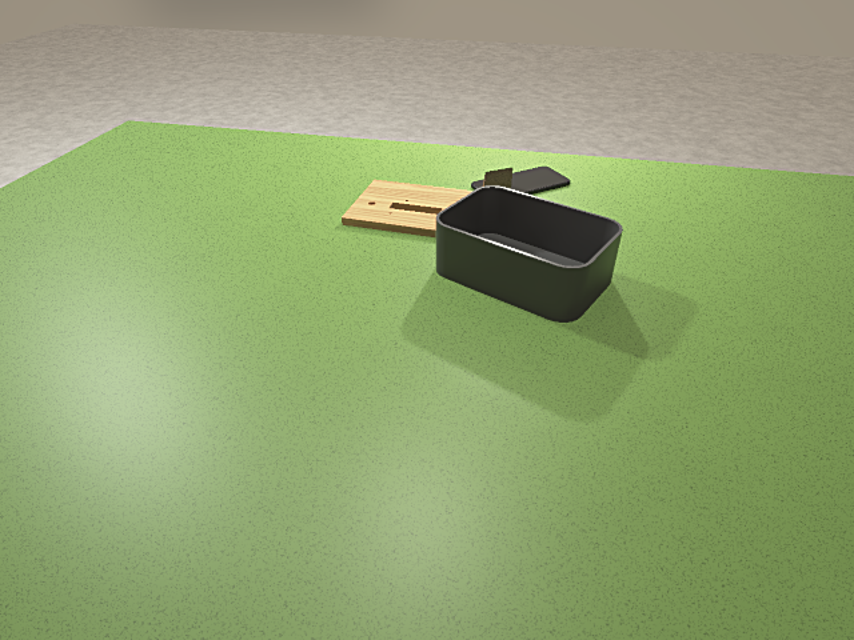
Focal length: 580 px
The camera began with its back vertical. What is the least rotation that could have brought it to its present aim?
37°
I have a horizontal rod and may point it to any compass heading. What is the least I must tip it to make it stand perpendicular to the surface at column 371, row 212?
89°
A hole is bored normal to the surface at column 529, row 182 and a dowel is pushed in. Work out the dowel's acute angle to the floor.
90°
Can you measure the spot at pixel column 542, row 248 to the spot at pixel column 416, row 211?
0.21 m
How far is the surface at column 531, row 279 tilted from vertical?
0°
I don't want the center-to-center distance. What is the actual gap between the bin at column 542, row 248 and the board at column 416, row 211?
0.01 m
